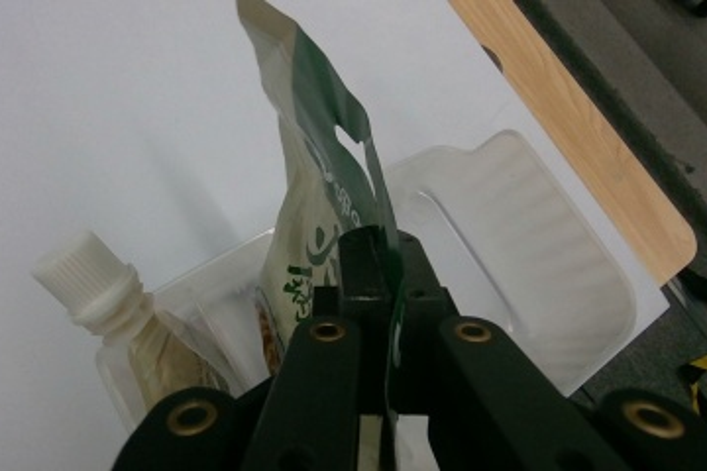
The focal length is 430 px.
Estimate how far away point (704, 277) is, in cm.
111.1
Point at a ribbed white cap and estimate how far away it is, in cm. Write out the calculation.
Location: (81, 271)
Edge pixels: (54, 251), (118, 307)
Size in pixels = √((118 − 54)² + (307 − 251)²) = 85 px
Actual size ≈ 2.0 cm
Distance from the camera = focal length × actual size / size in pixels = 430 × 2.0 / 85 = 10.1 cm
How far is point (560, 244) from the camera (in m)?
0.246
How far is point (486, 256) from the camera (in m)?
0.302
